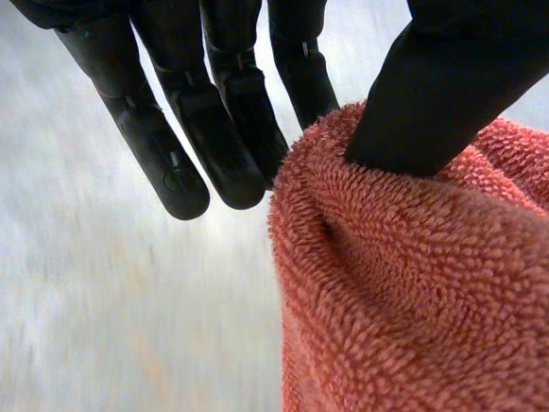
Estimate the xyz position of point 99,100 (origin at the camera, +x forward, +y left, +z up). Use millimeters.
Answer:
(765, 356, 215)

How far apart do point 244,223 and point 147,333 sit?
8.32 inches

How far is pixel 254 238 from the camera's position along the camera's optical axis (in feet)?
1.897

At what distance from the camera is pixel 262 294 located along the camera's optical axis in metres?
0.528

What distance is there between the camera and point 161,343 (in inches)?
19.48

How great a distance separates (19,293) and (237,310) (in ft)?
1.051

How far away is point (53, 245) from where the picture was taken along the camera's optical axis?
0.583 meters

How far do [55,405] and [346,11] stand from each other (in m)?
0.982

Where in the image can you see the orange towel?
[424, 314]

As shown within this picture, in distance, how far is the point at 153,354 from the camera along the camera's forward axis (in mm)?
488

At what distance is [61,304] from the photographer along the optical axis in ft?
1.736

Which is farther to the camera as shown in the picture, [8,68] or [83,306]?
[8,68]

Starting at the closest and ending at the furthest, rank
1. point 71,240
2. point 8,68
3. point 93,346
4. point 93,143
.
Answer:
1. point 93,346
2. point 71,240
3. point 93,143
4. point 8,68

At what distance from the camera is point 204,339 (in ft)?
1.627

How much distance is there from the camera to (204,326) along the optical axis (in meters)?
0.505

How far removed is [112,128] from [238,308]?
1.454 ft

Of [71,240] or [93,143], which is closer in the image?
[71,240]

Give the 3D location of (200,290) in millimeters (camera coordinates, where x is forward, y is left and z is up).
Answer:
(534, 106, -122)
